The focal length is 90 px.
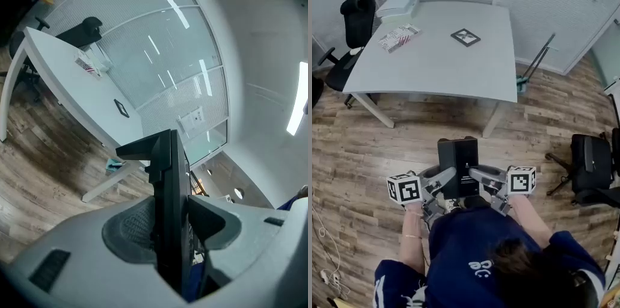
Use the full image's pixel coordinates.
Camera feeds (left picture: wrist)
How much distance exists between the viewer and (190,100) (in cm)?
127.0

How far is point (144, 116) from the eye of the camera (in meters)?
1.33

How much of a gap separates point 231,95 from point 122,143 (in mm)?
2151

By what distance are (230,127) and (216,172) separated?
10.340 feet

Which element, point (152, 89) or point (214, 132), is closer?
point (152, 89)

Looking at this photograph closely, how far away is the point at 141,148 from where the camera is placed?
14.8 cm

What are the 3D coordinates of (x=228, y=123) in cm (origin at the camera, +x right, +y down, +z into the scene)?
(176.8, -74.5, 166.8)

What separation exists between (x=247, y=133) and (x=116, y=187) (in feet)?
11.92

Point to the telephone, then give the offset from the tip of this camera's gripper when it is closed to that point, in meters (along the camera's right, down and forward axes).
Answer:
(171, 204), offset (-0.008, 0.006, -0.014)

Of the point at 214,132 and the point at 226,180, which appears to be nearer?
the point at 214,132

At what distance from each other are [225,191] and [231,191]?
263mm

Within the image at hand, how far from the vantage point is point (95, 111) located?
359 millimetres

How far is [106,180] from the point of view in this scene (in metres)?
0.62

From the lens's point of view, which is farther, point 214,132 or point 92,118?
point 214,132

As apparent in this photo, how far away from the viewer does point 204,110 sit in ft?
4.65

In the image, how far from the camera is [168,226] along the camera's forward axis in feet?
0.28

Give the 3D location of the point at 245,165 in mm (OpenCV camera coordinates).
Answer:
(2453, 336, 1709)

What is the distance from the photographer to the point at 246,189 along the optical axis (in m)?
2.63
